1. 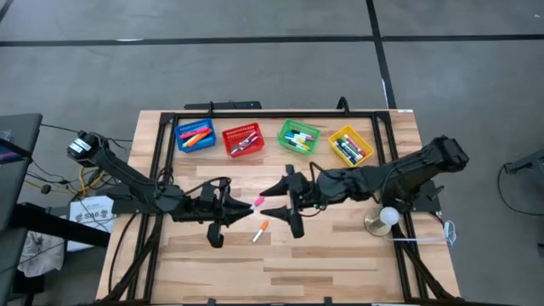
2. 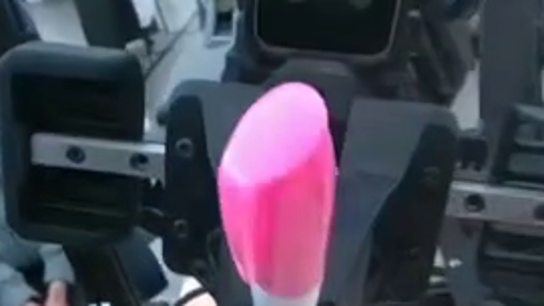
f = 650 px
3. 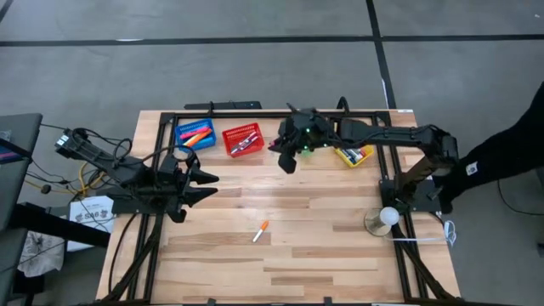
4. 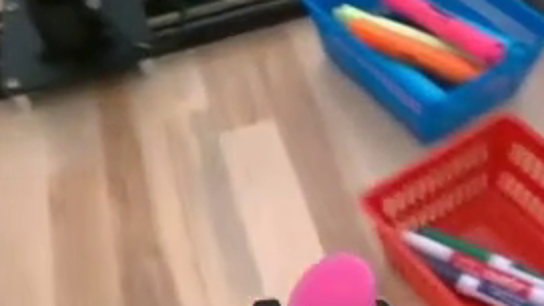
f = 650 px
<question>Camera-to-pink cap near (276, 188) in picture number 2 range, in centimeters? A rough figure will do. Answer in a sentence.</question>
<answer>The picture puts the pink cap near (276, 188) in picture number 2 at a depth of 8 centimetres.</answer>
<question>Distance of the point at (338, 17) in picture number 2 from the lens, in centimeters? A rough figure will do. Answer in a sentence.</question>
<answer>Looking through the camera, the point at (338, 17) in picture number 2 is about 20 centimetres away.</answer>
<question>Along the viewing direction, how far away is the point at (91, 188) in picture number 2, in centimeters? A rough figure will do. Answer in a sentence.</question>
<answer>The depth of the point at (91, 188) in picture number 2 is 21 centimetres.</answer>
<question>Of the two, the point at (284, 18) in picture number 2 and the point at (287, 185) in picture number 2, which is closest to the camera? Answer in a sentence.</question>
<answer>Of the point at (284, 18) in picture number 2 and the point at (287, 185) in picture number 2, the shallower in depth is the point at (287, 185) in picture number 2.</answer>
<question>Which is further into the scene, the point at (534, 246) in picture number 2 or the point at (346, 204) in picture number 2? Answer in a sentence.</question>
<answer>In terms of distance to the camera, between the point at (534, 246) in picture number 2 and the point at (346, 204) in picture number 2 the larger belongs to the point at (534, 246) in picture number 2.</answer>
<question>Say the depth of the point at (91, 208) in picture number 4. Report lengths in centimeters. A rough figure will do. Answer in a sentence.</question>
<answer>From where the picture was taken, the point at (91, 208) in picture number 4 is about 46 centimetres away.</answer>
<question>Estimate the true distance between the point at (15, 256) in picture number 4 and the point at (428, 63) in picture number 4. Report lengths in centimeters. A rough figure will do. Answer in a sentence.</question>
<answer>Taking depth into account, the point at (15, 256) in picture number 4 and the point at (428, 63) in picture number 4 are 32 centimetres apart.</answer>
